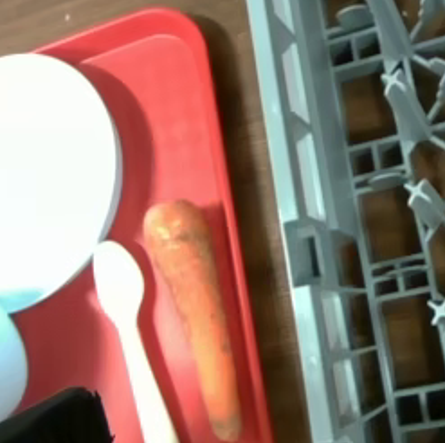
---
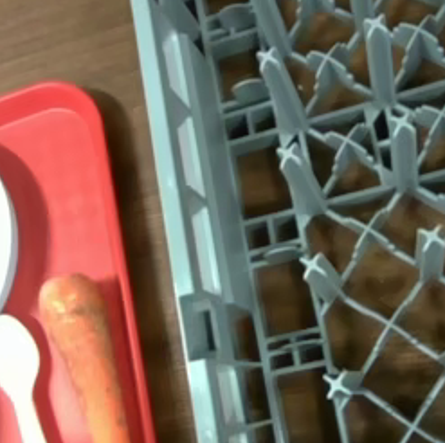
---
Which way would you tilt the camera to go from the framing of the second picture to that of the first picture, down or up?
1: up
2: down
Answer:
2
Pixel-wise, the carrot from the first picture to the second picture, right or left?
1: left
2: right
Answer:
1
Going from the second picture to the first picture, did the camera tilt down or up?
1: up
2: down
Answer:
2
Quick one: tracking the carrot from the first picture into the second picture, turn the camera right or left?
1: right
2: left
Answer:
2
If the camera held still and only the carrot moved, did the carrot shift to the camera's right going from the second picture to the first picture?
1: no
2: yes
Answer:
2
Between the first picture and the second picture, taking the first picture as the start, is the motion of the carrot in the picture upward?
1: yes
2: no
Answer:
2
